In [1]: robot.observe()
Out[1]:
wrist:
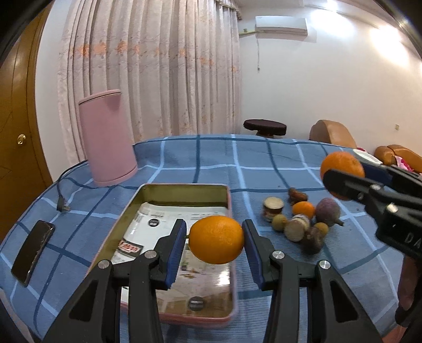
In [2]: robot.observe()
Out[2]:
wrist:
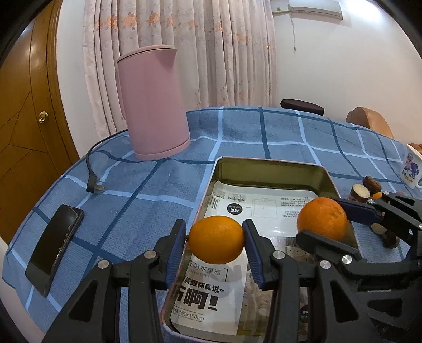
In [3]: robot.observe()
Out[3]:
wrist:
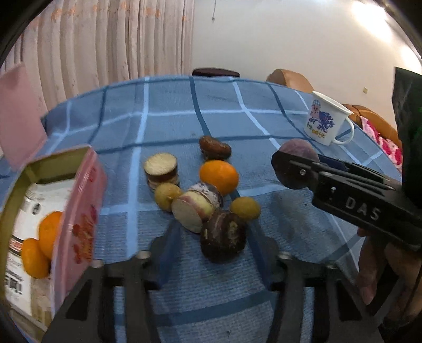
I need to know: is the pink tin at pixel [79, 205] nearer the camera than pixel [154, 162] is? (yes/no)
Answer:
Yes
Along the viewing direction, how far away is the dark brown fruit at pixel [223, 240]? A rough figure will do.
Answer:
4 in
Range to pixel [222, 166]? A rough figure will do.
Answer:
6 in
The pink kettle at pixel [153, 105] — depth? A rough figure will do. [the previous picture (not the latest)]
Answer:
10 in
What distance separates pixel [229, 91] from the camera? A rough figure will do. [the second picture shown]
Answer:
53 in
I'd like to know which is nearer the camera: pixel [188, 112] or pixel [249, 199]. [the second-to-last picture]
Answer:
Pixel [249, 199]
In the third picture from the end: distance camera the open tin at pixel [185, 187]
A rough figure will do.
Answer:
10 in
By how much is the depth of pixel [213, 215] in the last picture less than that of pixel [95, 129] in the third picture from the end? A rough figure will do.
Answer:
6 in
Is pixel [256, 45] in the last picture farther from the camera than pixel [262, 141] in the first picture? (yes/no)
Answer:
Yes
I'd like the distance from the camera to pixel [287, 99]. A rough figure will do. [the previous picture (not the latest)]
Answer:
74 in
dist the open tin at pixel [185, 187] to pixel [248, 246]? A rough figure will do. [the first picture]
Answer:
7 in
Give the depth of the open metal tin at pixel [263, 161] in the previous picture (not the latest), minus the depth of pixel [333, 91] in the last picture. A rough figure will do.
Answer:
-62 in
